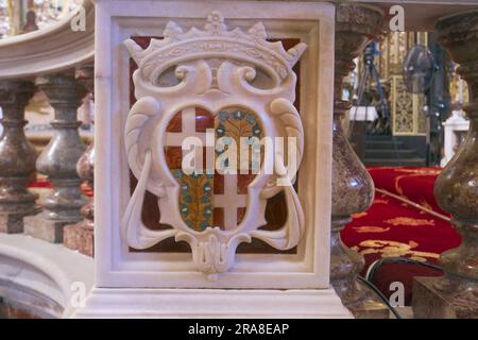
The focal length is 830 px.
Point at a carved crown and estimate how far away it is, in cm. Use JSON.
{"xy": [214, 48], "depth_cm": 158.1}
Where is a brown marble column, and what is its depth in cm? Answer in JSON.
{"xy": [350, 166], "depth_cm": 177.5}
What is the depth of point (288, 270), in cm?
163.6
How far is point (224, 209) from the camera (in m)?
1.619
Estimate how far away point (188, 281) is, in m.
1.626
